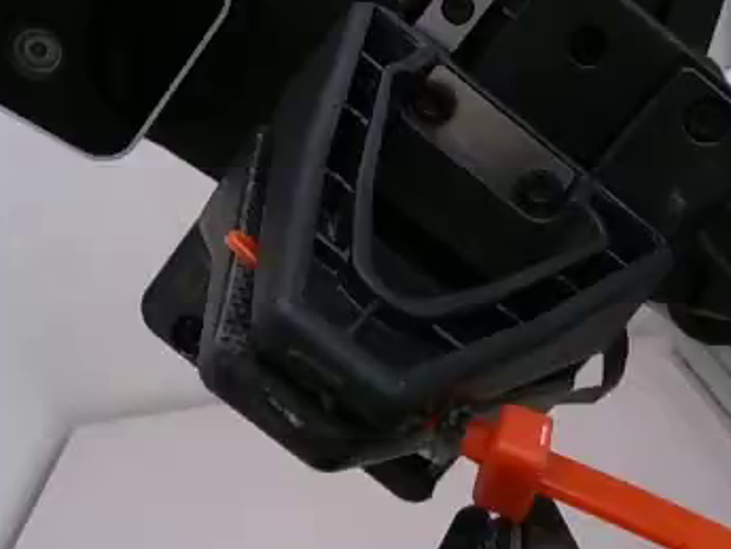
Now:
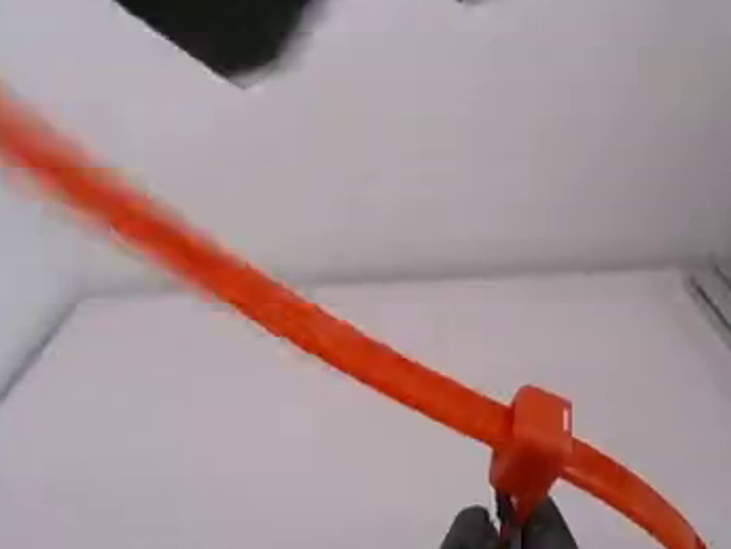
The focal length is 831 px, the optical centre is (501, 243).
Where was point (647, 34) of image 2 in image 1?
hidden
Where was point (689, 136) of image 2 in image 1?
hidden
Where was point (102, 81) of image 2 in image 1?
[76, 213]
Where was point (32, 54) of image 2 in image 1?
[3, 193]
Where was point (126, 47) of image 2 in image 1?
[97, 178]
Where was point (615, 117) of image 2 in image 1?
hidden
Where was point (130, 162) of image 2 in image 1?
[111, 287]
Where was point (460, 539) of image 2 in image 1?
on the gripper
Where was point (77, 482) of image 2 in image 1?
out of view
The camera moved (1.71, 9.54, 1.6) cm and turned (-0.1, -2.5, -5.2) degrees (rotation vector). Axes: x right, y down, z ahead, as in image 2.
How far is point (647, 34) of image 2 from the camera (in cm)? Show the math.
Same point in image 1: hidden, so can't triangulate
Estimated depth: about 88.7 cm
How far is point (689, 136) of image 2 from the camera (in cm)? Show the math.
Same point in image 1: hidden, so can't triangulate
Estimated depth: about 93.4 cm
